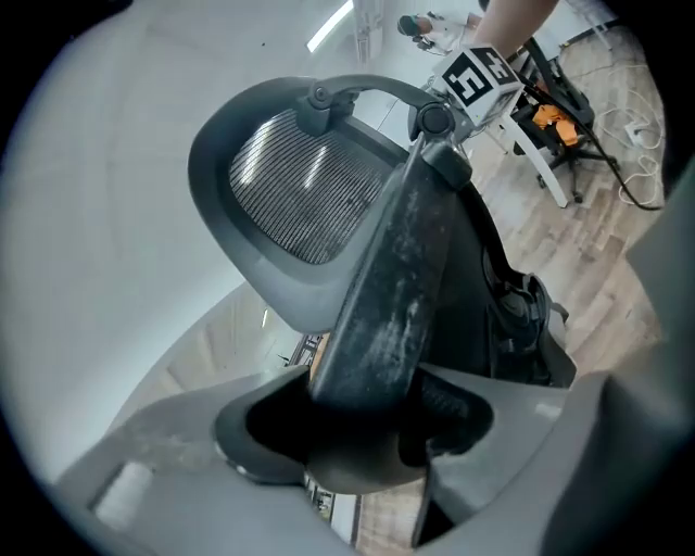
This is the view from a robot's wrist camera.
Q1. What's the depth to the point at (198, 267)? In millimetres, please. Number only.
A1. 1894

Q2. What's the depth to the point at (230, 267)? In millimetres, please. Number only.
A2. 2232

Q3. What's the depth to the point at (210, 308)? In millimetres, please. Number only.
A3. 1566

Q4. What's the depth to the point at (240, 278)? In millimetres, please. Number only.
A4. 2144

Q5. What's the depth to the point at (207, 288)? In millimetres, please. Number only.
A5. 1758

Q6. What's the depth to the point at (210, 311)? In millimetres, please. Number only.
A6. 1565

